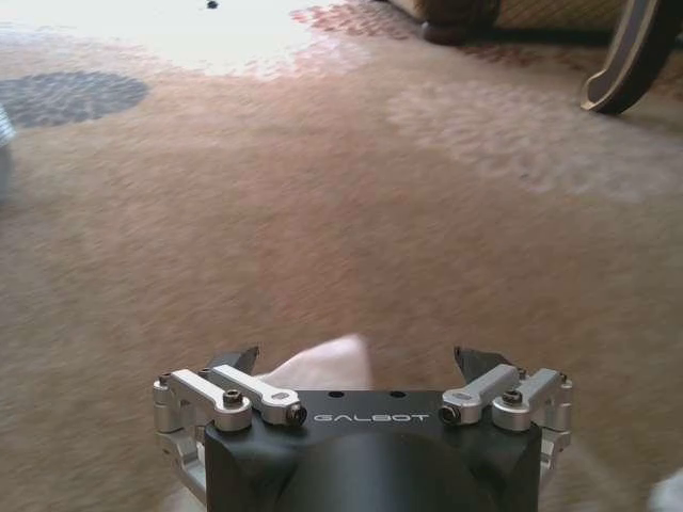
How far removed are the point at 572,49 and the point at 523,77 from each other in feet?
1.33

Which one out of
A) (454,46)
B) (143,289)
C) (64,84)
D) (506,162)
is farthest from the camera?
(454,46)

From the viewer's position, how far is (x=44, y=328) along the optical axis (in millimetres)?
267

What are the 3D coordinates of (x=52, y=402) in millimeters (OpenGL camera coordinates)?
(-156, -79, -227)

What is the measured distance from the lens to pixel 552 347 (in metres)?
0.28

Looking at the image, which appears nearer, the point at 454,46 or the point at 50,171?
the point at 50,171

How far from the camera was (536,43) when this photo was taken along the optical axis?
3.787 ft

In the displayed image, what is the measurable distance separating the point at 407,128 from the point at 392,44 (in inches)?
22.14

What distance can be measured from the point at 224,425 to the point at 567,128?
677mm

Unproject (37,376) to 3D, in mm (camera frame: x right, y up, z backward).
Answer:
(-174, -68, -240)

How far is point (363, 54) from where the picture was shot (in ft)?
3.02

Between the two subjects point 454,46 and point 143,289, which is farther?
point 454,46

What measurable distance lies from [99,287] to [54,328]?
4.1cm

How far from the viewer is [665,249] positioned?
38.2 centimetres

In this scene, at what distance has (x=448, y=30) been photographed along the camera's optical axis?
103.7cm

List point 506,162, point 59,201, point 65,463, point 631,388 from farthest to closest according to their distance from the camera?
point 506,162 > point 59,201 > point 631,388 > point 65,463

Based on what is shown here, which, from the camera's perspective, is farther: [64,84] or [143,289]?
[64,84]

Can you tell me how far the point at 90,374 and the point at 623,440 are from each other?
0.30 metres

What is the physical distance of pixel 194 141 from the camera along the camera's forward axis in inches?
20.03

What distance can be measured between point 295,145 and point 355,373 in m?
0.34

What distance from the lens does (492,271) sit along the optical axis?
1.118ft

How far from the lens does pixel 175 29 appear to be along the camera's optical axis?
1021 mm

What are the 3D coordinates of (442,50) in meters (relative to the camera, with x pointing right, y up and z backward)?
(0.252, 0.503, -1.003)
